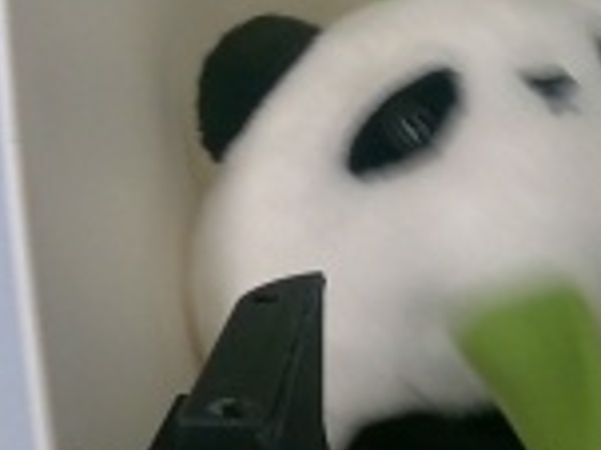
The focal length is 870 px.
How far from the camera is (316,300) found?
0.100 m

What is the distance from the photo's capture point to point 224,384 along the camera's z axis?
8.0 centimetres

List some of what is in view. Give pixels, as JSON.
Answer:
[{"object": "blurred green leaf", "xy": [551, 380]}, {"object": "panda", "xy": [503, 177]}]

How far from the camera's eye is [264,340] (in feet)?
0.290

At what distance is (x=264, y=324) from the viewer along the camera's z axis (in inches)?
3.62
